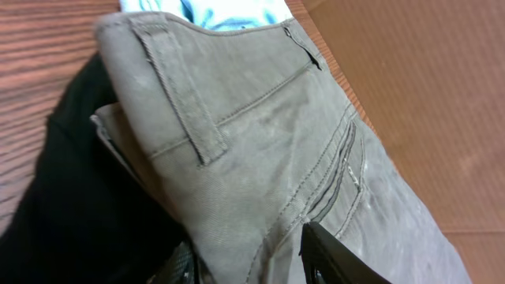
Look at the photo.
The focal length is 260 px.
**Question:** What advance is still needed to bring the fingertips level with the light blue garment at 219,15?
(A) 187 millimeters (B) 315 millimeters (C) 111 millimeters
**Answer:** (C) 111 millimeters

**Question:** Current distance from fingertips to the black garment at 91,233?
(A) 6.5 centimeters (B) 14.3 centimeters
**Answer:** (A) 6.5 centimeters

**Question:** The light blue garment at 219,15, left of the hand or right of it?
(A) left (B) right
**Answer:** (A) left

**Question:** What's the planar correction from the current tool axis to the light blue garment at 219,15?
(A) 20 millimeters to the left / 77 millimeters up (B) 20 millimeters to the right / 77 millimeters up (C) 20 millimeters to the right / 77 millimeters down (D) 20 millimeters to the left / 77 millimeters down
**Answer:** (A) 20 millimeters to the left / 77 millimeters up

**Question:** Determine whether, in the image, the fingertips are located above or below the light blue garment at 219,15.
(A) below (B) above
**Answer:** (A) below

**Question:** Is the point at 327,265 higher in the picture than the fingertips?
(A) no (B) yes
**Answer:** (A) no

